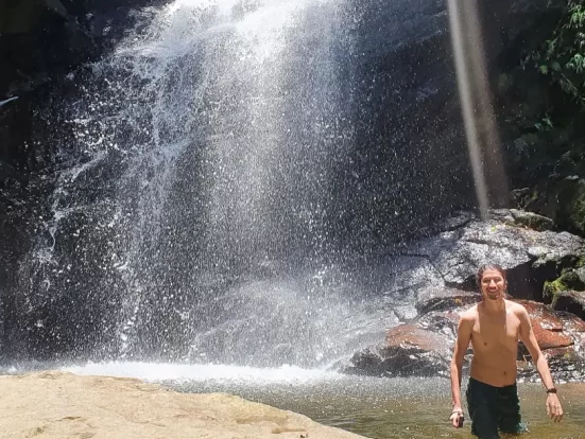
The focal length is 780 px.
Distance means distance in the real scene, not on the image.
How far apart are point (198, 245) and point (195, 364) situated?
2634mm

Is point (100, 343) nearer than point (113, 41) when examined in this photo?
Yes

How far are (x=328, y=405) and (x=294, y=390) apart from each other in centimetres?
111

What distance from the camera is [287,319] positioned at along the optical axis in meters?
11.1

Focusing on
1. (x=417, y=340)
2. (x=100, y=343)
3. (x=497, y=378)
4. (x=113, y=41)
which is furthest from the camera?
(x=113, y=41)

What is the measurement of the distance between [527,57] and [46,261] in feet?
28.8

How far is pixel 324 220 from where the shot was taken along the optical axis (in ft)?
42.6

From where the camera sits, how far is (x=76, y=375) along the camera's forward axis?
4077 mm

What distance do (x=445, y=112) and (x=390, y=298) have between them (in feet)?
12.5

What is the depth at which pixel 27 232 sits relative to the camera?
13.2 meters

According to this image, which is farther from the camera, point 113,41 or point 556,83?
point 113,41

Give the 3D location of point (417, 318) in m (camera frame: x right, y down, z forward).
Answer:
(1.61, 1.27, 10.02)

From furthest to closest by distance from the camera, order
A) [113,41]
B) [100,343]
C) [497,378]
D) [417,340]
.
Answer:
[113,41] > [100,343] > [417,340] > [497,378]

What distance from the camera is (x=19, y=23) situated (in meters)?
16.2

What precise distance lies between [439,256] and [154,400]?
8.72 metres

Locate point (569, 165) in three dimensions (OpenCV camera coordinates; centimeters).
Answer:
(440, -85, 1222)

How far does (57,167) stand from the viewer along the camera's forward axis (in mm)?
13980

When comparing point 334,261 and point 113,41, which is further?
point 113,41

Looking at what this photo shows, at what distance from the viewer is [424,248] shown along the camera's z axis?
12.1 m

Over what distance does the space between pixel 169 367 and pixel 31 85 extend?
25.9 ft

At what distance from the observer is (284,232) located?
508 inches

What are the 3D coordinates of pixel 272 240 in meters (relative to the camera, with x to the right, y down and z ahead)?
(-0.33, 0.34, 12.87)

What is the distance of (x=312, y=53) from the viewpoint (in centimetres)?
1397
